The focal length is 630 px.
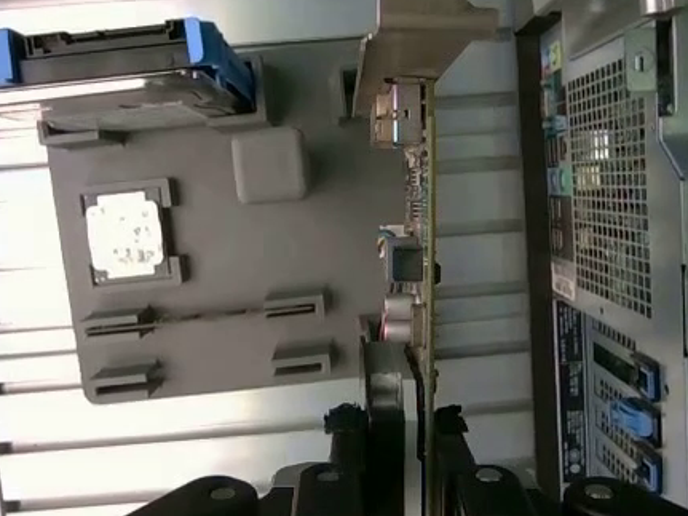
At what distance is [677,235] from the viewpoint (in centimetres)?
23.2

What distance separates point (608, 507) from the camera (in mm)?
97

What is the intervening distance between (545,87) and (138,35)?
0.763 feet

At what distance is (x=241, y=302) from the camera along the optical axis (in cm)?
39.7

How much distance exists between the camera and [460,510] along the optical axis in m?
0.104

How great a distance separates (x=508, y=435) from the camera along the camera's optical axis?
41.0 cm

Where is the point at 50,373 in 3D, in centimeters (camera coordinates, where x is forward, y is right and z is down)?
(41.1, -18.9, 7.4)

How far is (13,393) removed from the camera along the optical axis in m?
0.415

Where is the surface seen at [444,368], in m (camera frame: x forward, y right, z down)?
(0.408, 0.066, 0.071)

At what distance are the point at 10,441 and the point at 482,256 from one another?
331 millimetres

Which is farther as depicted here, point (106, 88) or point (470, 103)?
point (470, 103)

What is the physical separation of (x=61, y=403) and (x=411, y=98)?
357 mm

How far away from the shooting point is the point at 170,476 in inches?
16.46

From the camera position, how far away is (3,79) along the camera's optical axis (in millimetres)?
231

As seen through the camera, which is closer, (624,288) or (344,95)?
(624,288)

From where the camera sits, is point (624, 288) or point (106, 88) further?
point (624, 288)

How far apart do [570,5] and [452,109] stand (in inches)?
3.84
